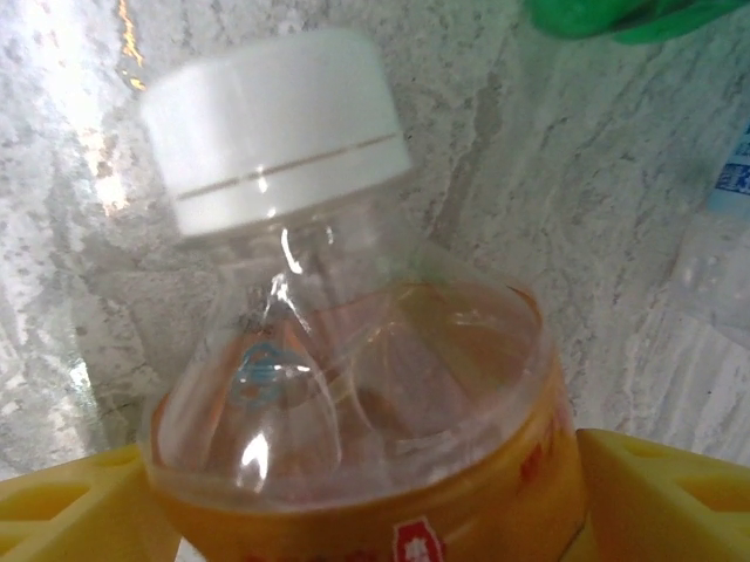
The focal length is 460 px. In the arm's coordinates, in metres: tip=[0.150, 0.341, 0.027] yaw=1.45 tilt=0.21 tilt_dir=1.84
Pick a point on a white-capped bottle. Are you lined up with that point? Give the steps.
White-capped bottle: pixel (353, 386)
Spot straight below the gripper: (369, 416)
Gap right in the image ≈ -0.007 m
Gap up in the image ≈ 0.025 m
Image right, in the arm's axes = (cos(yaw), sin(yaw)) = (cos(1.45), sin(1.45)) = (0.121, 0.993)
Image up, in the arm's axes = (-sin(yaw), cos(yaw)) = (-0.993, 0.121)
Move = gap right · image right + gap up · image up = -0.007 · (0.121, 0.993) + 0.025 · (-0.993, 0.121) = (-0.026, -0.004) m
New position = tip + move = (0.150, 0.341) + (-0.026, -0.004) = (0.124, 0.337) m
Length of the move = √((-0.026)² + (-0.004)²) = 0.026 m
Lined up (within 0.02 m)? 0.026 ≥ 0.02, so no
